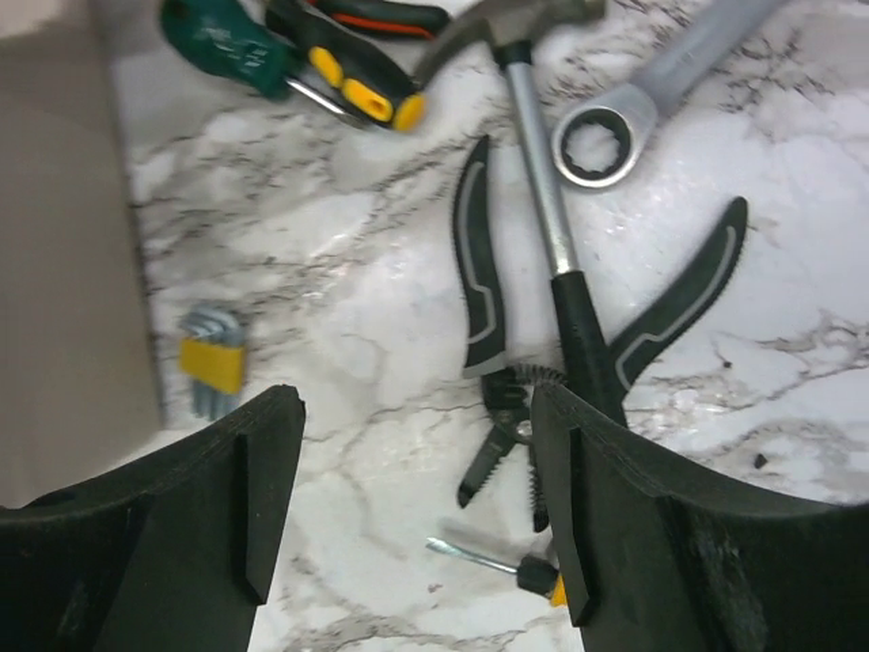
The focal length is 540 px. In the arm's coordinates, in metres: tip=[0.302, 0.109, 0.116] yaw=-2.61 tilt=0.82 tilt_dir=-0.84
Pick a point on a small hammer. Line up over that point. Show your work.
Small hammer: pixel (511, 26)
Spot straight below the gripper: (465, 359)
Error right in the picture ≈ 0.022 m
Error up in the picture ≈ 0.136 m
Picture right, in the arm's axes = (cos(yaw), sin(yaw)) = (cos(-2.61), sin(-2.61)) = (-0.862, -0.507)
Picture up, in the arm's axes = (-sin(yaw), cos(yaw)) = (0.507, -0.862)
Move = error right × picture right + error up × picture up = 0.022 × (-0.862, -0.507) + 0.136 × (0.507, -0.862) = (0.050, -0.128) m
Target = tip + move = (0.302, 0.109) + (0.050, -0.128) = (0.352, -0.019) m
Distance to move = √(0.050² + (-0.128)²) = 0.137 m
Lined up before the move (within 0.02 m)? 0.137 ≥ 0.02, so no
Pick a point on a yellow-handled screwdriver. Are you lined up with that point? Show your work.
Yellow-handled screwdriver: pixel (535, 576)
Spot straight below the gripper: (465, 359)
Error right in the picture ≈ 0.031 m
Error up in the picture ≈ -0.099 m
Picture right, in the arm's axes = (cos(yaw), sin(yaw)) = (cos(-2.61), sin(-2.61)) = (-0.862, -0.507)
Picture up, in the arm's axes = (-sin(yaw), cos(yaw)) = (0.507, -0.862)
Move = error right × picture right + error up × picture up = 0.031 × (-0.862, -0.507) + (-0.099) × (0.507, -0.862) = (-0.077, 0.070) m
Target = tip + move = (0.302, 0.109) + (-0.077, 0.070) = (0.225, 0.179) m
Distance to move = √((-0.077)² + 0.070²) = 0.104 m
Lined up (within 0.02 m)? 0.104 ≥ 0.02, so no
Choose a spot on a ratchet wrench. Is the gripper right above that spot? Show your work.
Ratchet wrench: pixel (629, 109)
Spot straight below the gripper: (465, 359)
Error right in the picture ≈ 0.068 m
Error up in the picture ≈ 0.102 m
Picture right, in the arm's axes = (cos(yaw), sin(yaw)) = (cos(-2.61), sin(-2.61)) = (-0.862, -0.507)
Picture up, in the arm's axes = (-sin(yaw), cos(yaw)) = (0.507, -0.862)
Move = error right × picture right + error up × picture up = 0.068 × (-0.862, -0.507) + 0.102 × (0.507, -0.862) = (-0.007, -0.122) m
Target = tip + move = (0.302, 0.109) + (-0.007, -0.122) = (0.295, -0.013) m
Distance to move = √((-0.007)² + (-0.122)²) = 0.122 m
Lined up (within 0.02 m)? 0.122 ≥ 0.02, so no
